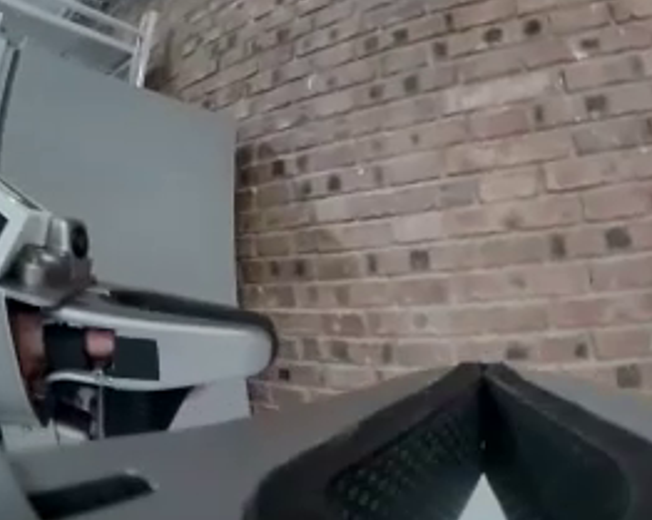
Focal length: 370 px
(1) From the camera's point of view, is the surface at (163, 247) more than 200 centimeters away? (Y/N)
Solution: N
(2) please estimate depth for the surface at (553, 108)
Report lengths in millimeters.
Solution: Approximately 519 millimeters
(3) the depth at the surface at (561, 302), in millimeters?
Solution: Approximately 543 millimeters
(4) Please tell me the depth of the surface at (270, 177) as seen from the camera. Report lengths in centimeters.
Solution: Approximately 94.3 centimeters
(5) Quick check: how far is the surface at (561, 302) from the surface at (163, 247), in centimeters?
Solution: Approximately 74.5 centimeters
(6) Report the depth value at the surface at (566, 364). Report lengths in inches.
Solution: Approximately 21.5 inches
